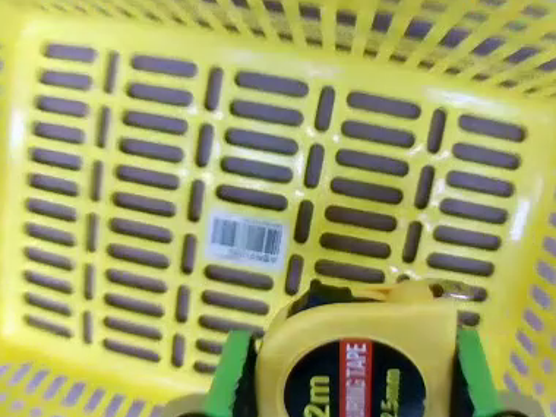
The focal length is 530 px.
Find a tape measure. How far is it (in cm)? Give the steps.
Pixel: (350, 370)
Endpoints: (256, 378), (451, 378)
Size in pixels = 451 − 256 = 195 px
True size ≈ 4.8 cm
Distance = focal length × true size ÷ size in pixels = 530 × 4.8 ÷ 195 = 13.0 cm
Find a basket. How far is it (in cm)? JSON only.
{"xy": [141, 164], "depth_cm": 24.8}
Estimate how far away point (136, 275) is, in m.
0.260
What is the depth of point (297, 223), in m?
0.256
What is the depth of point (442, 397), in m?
0.126
